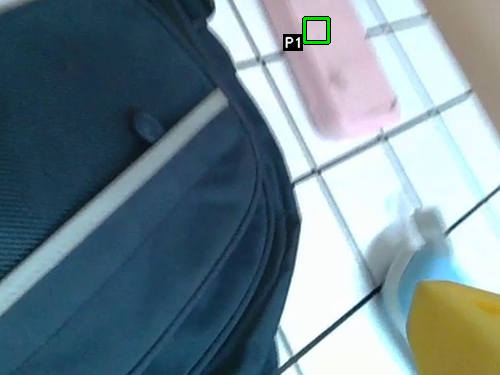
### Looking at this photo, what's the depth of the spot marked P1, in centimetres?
42.6 cm

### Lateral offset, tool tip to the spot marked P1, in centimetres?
right: 10.7 cm

